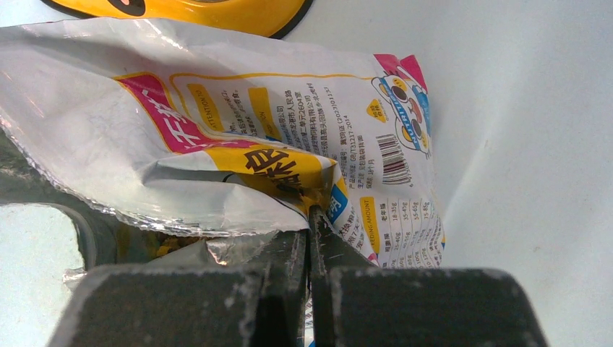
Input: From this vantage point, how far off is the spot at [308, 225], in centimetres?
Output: It's about 11.3 cm away.
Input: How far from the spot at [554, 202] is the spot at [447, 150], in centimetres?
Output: Around 12.1 cm, point to point.
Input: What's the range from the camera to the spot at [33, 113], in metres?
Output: The spot at [33, 113] sits about 0.112 m away.
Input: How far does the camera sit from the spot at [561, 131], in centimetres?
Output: Its depth is about 32.1 cm.
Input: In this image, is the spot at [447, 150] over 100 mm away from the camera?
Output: Yes.
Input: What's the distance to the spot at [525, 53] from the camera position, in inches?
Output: Around 12.9 in.
